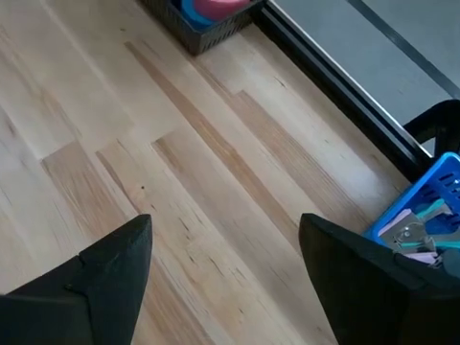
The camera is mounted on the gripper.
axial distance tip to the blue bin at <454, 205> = 0.152 m
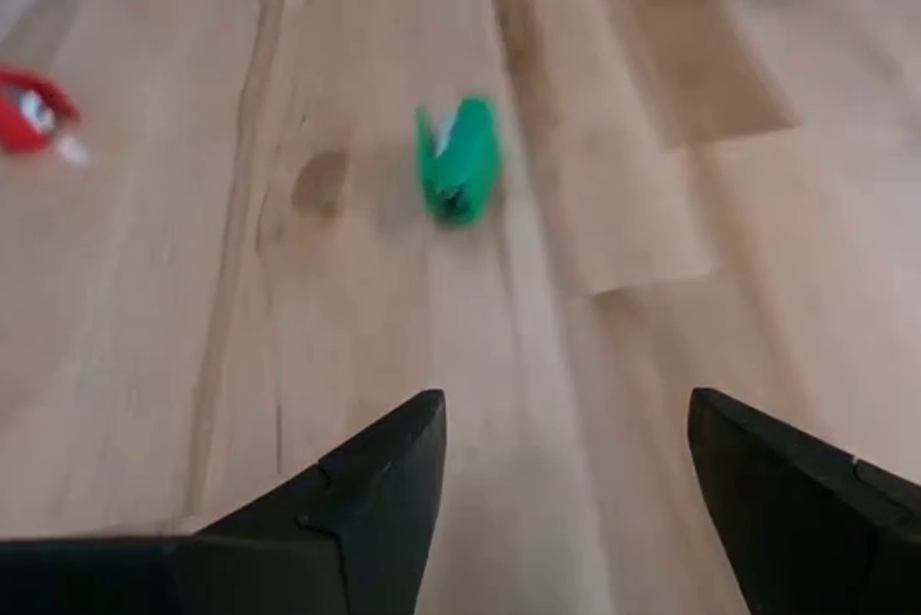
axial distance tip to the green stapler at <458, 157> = 0.075 m
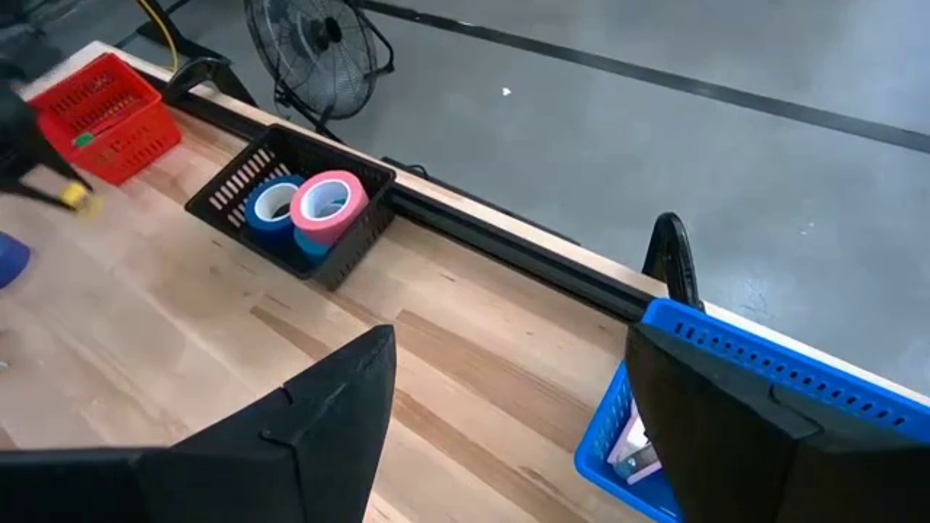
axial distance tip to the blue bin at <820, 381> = 0.119 m
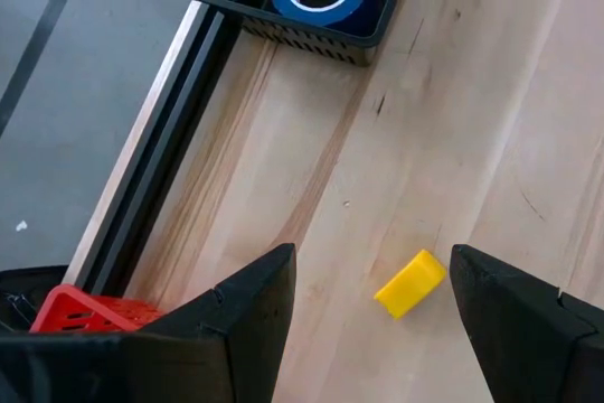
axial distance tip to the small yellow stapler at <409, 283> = 0.065 m
